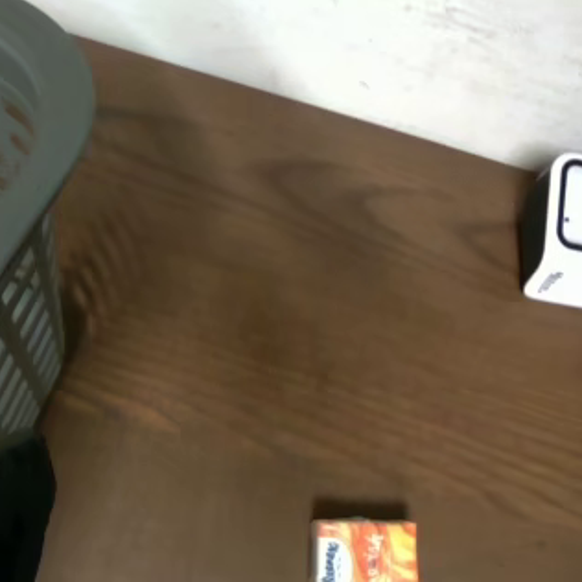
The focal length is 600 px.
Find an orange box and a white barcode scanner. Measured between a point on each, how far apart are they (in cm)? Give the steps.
Orange box: at (367, 551), depth ≈ 40.5 cm
White barcode scanner: at (579, 216), depth ≈ 53.4 cm
Offset across the image ≈ 30.7 cm
Depth offset = 53.4 - 40.5 = 12.9 cm
Total distance = sqrt(offset across the image^2 + depth offset^2) = sqrt(30.7^2 + 12.9^2) = 33.3 cm
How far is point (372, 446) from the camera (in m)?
0.47
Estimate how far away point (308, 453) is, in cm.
45.8
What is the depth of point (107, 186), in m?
0.54
